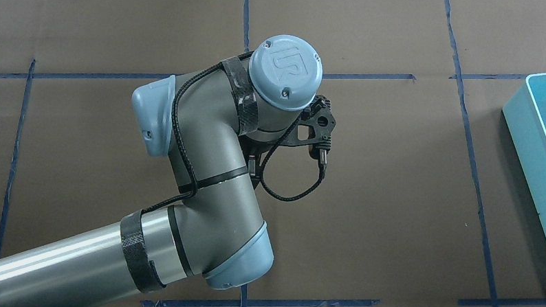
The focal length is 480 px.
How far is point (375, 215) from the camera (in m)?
0.81
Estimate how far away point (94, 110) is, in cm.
87.1
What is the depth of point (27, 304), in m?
0.45
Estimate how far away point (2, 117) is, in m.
0.86
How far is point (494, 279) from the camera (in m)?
0.77
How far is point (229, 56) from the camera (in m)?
0.91
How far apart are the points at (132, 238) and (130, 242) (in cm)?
0.4
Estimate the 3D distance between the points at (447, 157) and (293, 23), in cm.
38.0
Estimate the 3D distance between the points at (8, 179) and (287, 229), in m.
0.48
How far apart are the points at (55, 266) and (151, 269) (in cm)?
9.0
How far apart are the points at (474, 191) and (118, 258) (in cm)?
62.3
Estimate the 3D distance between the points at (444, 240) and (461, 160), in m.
0.15
